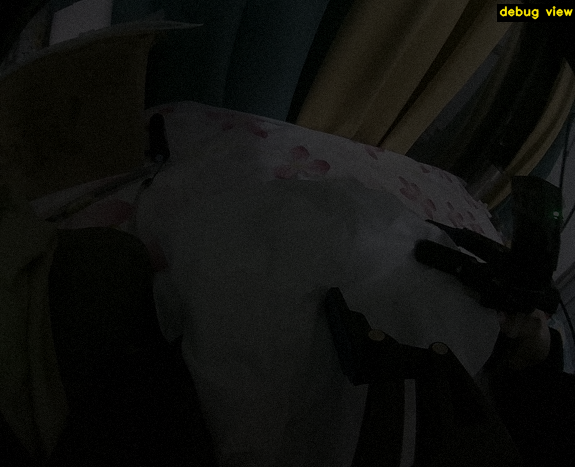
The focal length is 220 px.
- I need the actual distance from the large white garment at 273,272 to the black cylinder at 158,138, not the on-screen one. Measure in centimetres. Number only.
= 18.9
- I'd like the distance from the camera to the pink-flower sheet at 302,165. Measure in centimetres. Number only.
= 27.9
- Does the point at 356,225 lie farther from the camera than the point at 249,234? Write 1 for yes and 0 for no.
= 1
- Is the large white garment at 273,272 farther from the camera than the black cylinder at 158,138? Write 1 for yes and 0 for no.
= 0
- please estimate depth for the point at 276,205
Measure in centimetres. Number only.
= 14.7
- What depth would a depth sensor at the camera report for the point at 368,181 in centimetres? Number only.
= 33.1
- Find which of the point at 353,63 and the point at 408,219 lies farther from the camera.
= point at 353,63
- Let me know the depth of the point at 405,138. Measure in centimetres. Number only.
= 42.6
